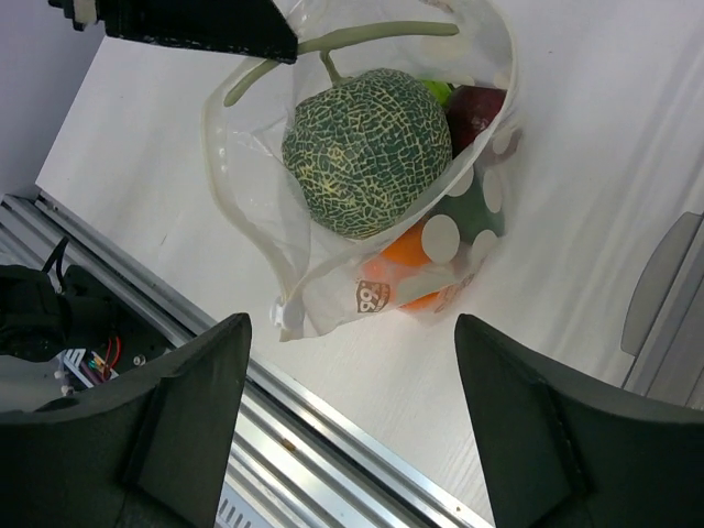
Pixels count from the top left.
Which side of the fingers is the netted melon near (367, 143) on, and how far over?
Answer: right 0.4in
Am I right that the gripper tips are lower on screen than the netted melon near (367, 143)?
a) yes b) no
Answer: a)
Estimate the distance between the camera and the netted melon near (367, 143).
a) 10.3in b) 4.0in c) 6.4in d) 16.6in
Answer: a)
